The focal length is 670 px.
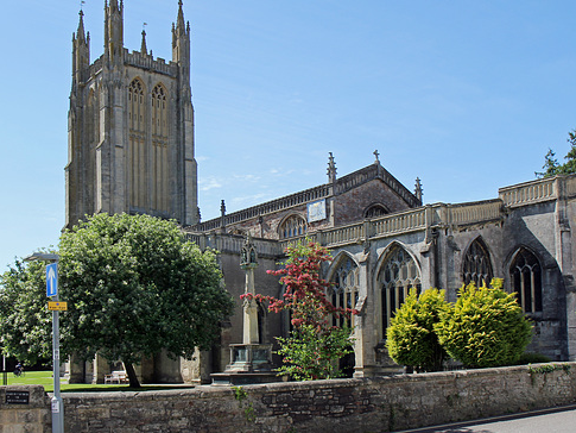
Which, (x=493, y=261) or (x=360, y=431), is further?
(x=493, y=261)

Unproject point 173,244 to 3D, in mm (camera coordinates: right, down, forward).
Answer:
(-5267, 1290, 31095)

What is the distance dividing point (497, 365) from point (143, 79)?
153 feet

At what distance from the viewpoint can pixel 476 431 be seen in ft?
46.7

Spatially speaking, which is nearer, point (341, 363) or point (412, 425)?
point (412, 425)

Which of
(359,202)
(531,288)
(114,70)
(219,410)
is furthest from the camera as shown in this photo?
(114,70)

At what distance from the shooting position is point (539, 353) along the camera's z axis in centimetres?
2831

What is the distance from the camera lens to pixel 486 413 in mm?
16303

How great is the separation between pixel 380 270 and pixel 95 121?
37.2 meters

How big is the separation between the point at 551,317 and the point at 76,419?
2312 cm

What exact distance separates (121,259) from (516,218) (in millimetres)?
17808

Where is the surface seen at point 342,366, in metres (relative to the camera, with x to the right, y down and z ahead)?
(2.65, 7.28, 32.65)

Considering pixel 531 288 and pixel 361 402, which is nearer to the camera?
pixel 361 402

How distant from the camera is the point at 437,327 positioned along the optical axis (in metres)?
23.5

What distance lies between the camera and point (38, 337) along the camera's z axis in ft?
93.3

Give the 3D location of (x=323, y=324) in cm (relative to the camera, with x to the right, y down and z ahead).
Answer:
(116, 349, 2189)

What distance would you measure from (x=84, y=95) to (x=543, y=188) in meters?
44.5

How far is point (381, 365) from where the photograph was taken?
3057cm

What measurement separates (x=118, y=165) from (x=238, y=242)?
925 inches

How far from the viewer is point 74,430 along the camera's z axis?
11.2 metres

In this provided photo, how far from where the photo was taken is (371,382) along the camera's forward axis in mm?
14440

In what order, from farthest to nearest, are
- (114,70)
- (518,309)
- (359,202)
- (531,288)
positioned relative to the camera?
(114,70) → (359,202) → (531,288) → (518,309)

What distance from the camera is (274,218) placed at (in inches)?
1787
